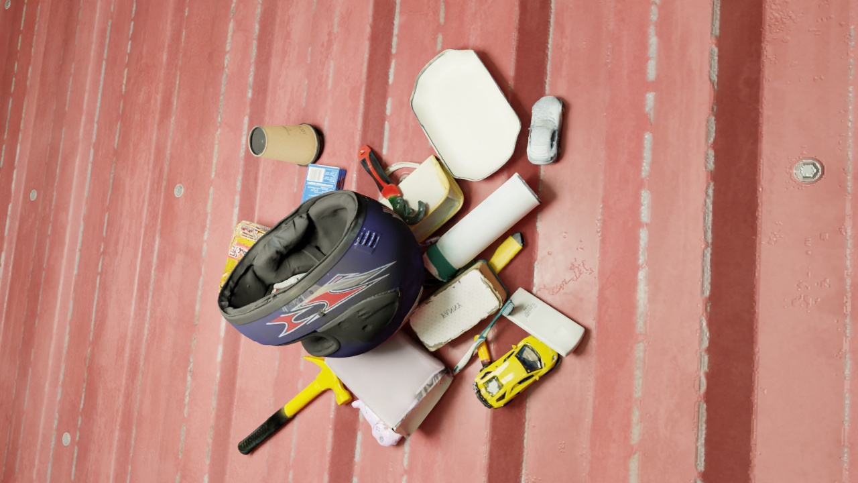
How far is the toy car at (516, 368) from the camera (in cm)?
101.5
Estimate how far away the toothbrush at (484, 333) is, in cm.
104.7
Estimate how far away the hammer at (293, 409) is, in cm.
125.5
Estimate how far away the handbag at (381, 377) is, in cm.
110.8
